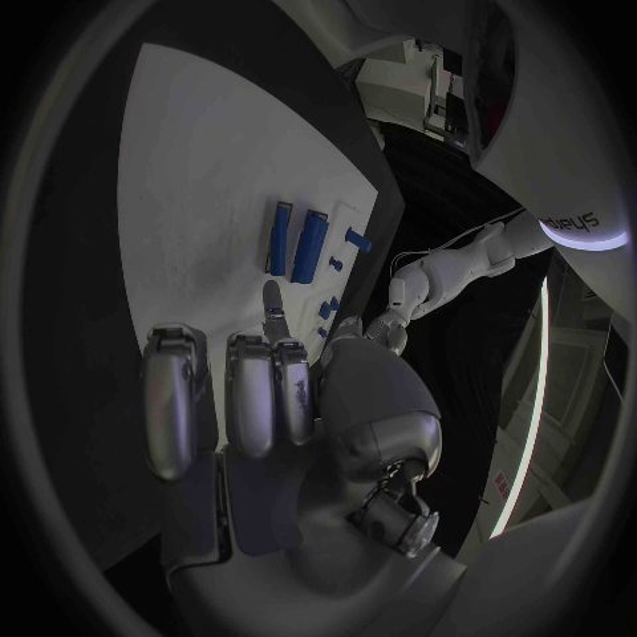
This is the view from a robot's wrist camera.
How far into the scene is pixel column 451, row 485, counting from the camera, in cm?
Somewhere near 69.3 cm.
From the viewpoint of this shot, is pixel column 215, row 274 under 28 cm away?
yes
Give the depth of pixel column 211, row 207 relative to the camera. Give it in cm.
Close to 10.4 cm.
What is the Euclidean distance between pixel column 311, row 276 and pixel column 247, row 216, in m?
It's about 0.090 m.
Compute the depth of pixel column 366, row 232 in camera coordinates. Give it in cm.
The depth is 37.3 cm.
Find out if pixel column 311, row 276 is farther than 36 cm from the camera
no
